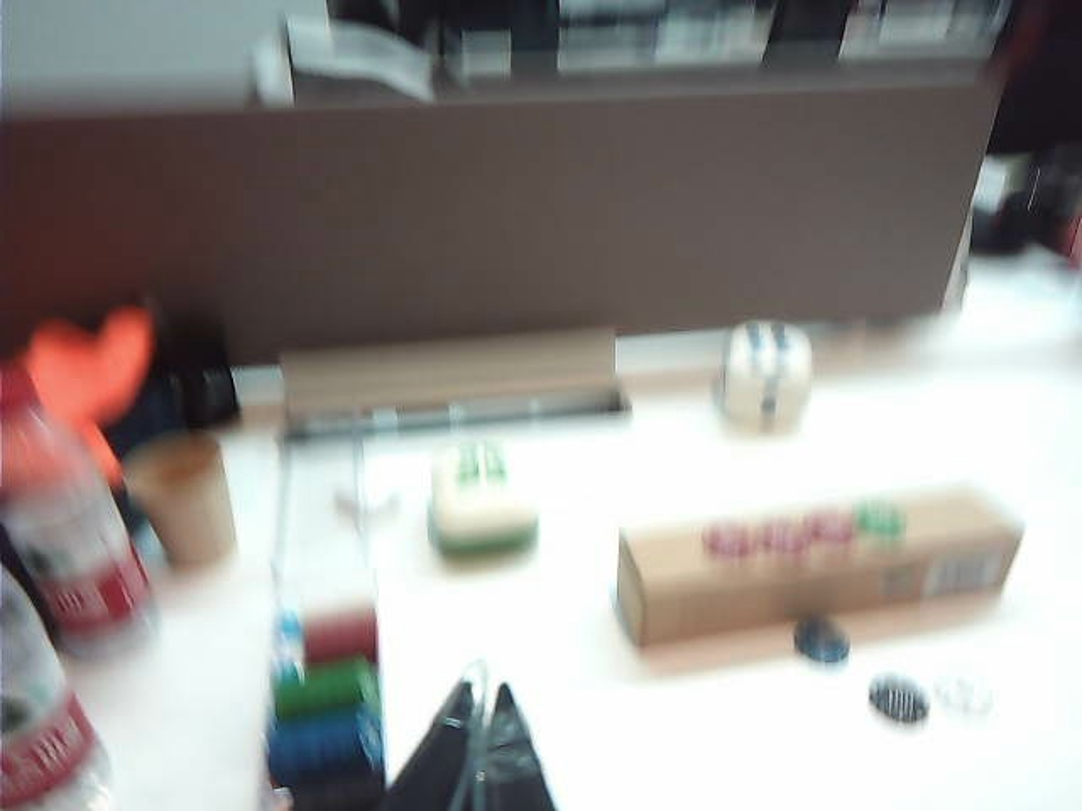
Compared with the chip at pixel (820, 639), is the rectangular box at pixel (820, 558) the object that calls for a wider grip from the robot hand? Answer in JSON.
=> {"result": "yes"}
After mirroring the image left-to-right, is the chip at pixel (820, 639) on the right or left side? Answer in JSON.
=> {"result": "left"}
